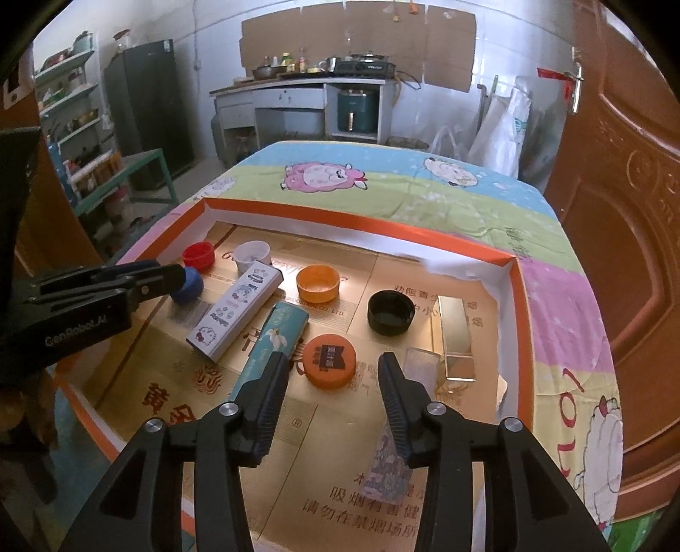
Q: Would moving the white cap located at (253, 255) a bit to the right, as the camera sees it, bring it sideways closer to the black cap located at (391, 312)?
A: yes
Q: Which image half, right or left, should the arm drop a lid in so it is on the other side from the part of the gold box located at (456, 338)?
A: left
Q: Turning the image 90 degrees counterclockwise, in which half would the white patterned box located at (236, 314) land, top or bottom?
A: bottom
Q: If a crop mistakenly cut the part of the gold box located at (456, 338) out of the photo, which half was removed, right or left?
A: right
